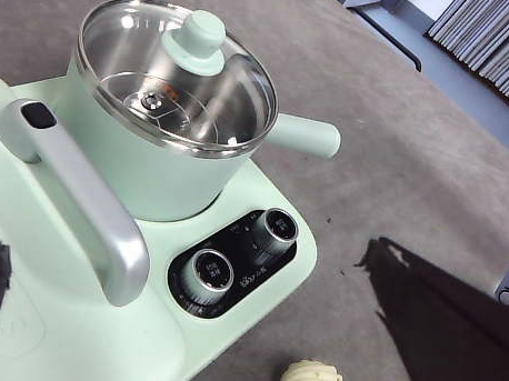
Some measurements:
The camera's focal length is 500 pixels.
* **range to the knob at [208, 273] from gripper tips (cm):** 23.6
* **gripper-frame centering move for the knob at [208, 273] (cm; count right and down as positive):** (1.1, 14.1)
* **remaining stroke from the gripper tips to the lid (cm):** 25.4
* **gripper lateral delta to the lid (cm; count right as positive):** -2.2
